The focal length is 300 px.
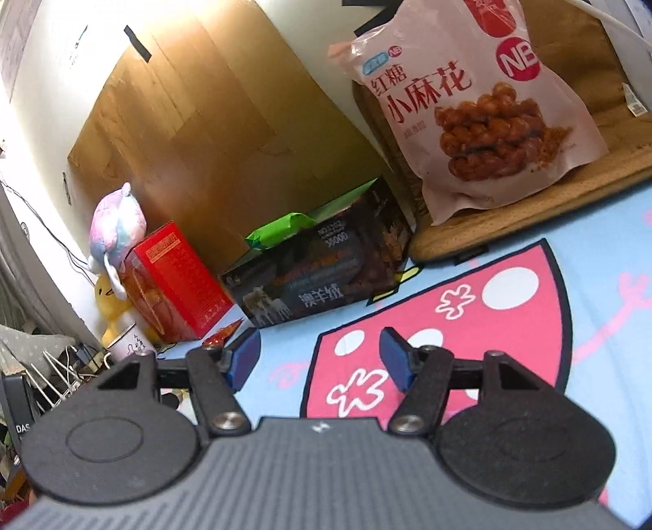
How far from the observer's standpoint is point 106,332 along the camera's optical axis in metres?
0.604

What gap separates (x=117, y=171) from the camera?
55.7 centimetres

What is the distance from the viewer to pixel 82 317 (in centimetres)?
74.5

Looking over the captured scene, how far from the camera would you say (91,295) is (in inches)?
31.26

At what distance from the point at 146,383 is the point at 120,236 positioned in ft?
1.835

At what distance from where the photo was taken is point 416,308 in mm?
227

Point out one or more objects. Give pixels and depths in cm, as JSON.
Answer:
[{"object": "green packet", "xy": [281, 228], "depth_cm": 28.6}, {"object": "dark box", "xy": [321, 268], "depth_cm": 29.7}, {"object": "wooden board", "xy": [529, 215], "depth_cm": 20.3}, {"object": "big pink snack bag", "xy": [468, 114], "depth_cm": 23.2}]

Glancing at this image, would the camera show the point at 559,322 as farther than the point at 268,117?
No

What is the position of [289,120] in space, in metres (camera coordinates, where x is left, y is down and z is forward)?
(0.042, -0.193, 0.380)

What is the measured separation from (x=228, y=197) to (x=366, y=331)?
0.355 m

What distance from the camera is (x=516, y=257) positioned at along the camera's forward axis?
0.193m

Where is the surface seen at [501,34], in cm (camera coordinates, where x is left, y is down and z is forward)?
(-16.5, -20.9, 18.0)

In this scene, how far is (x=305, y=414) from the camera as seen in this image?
19.4 centimetres

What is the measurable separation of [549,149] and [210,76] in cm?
45.3

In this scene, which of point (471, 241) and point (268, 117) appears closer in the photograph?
point (471, 241)

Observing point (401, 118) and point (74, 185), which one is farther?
point (74, 185)

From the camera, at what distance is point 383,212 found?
30.6 cm

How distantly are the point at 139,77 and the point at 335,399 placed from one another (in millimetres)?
608
